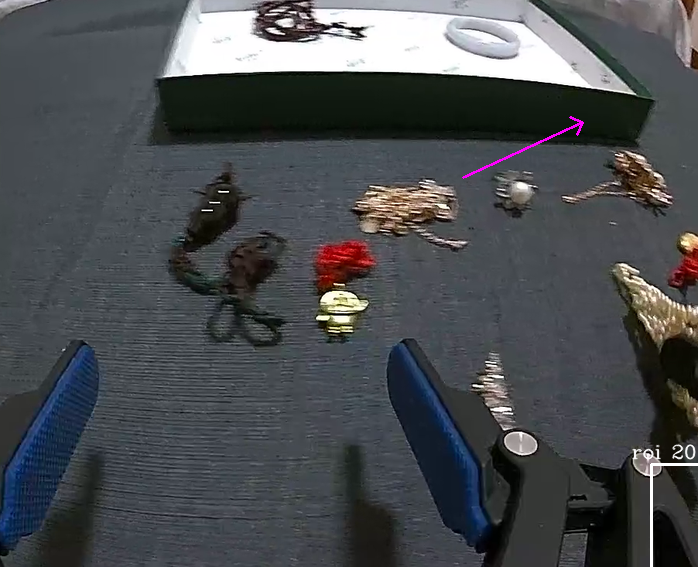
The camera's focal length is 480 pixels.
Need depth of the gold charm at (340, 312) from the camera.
6.8 inches
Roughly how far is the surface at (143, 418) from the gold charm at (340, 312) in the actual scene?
3.1 inches
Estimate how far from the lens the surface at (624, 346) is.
7.2 inches
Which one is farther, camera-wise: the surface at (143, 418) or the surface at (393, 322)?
the surface at (393, 322)
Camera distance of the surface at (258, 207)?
8.3 inches
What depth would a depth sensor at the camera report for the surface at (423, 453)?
3.9 inches
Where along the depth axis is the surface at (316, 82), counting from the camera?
9.0 inches
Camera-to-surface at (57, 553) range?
4.3 inches
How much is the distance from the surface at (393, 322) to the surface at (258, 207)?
3.2 inches
